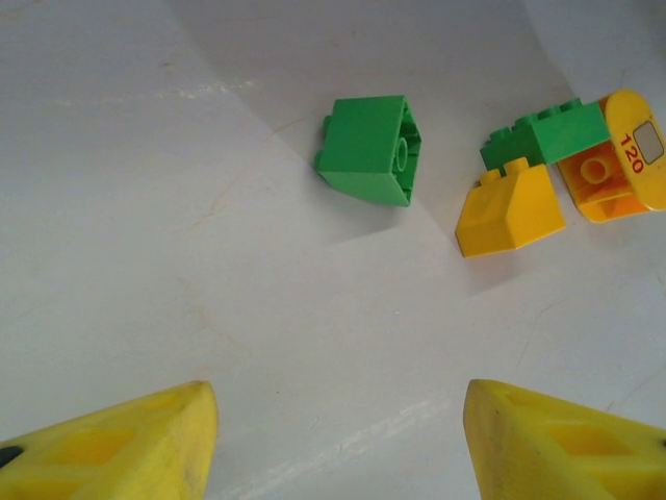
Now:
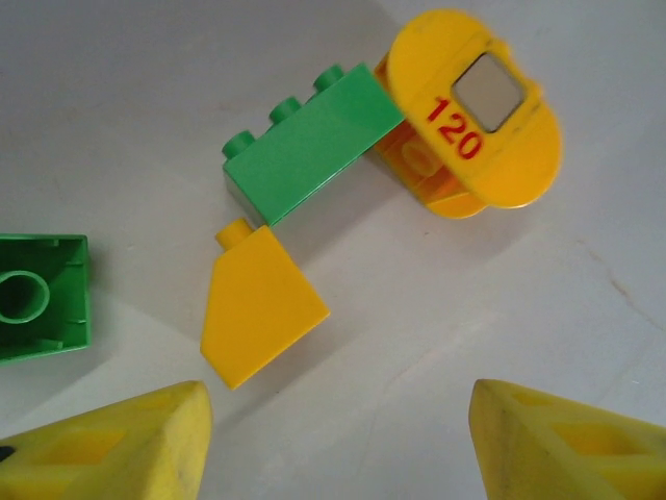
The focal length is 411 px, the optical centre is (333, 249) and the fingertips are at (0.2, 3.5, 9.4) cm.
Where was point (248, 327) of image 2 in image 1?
[528, 215]
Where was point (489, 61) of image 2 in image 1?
[650, 126]
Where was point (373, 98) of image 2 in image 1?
[597, 121]
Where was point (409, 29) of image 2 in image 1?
[619, 93]
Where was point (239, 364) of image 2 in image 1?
[522, 233]
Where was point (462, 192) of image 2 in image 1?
[622, 193]
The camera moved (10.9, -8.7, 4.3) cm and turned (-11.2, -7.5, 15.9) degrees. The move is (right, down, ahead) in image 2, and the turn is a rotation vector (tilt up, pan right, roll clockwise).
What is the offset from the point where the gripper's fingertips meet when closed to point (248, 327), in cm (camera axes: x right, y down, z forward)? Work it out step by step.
Same point in image 1: (528, 215)
Lens distortion: small
Without the rotation = (528, 215) rotated by (11.2, 7.5, -15.9) degrees = (579, 59)
Disparity in x = 579 − 248 = 331 px
Pixels from centre = 579 − 333 = 246 px
Depth = (focal length × move right − pixels from centre × move ahead) ÷ disparity = (411 × 10.9 − 246 × 4.3) ÷ 331 = (4479.9 − 1057.8) ÷ 331 = 3422.1 ÷ 331 = 10.3 cm
Right of the camera = (x − centre x) × depth ÷ focal length = (248 − 333) × 10.3 ÷ 411 = -2.1 cm
Down from the camera = (y − centre y) × depth ÷ focal length = (327 − 249) × 10.3 ÷ 411 = 2.0 cm
Offset = (right, down, depth) − fingertips = (-2.1, 2.0, 10.3) − (0.2, 3.5, 9.4) = (-2.3, -1.5, 0.9) cm
Would the fingertips close on that exact spot? maybe
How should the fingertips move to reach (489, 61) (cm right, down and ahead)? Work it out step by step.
Same point in image 1: (650, 126)
Lens distortion: small
Without the rotation = (650, 126) rotated by (11.2, 7.5, -15.9) degrees = (718, -105)
Disparity in x = 718 − 489 = 229 px
Pixels from centre = 718 − 333 = 385 px
Depth = (focal length × move right − pixels from centre × move ahead) ÷ disparity = (411 × 10.9 − 385 × 4.3) ÷ 229 = (4479.9 − 1655.5) ÷ 229 = 2824.4 ÷ 229 = 12.3 cm
Right of the camera = (x − centre x) × depth ÷ focal length = (489 − 333) × 12.3 ÷ 411 = 4.7 cm
Down from the camera = (y − centre y) × depth ÷ focal length = (61 − 249) × 12.3 ÷ 411 = -5.6 cm
Offset = (right, down, depth) − fingertips = (4.7, -5.6, 12.3) − (0.2, 3.5, 9.4) = (4.5, -9.1, 2.9) cm
Would the fingertips close on that exact spot? no
